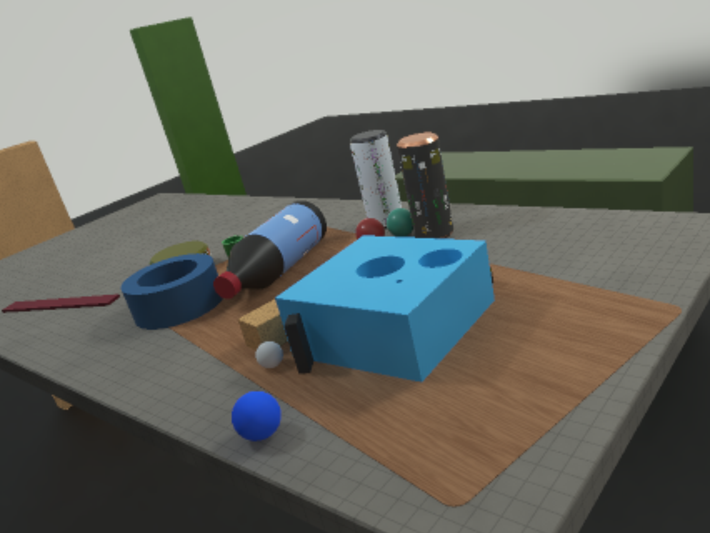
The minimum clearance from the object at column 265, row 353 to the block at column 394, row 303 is 9 millimetres.
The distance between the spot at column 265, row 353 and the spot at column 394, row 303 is 146 millimetres.
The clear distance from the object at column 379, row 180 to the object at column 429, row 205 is 55 millimetres.
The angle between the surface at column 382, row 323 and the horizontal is 90°.
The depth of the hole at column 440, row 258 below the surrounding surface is 16 millimetres.
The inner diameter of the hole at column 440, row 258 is 43 millimetres.
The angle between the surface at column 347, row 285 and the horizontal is 0°.
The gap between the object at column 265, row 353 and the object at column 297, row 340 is 18 millimetres.
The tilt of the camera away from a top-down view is 68°.
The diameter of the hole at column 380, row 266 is 49 millimetres.
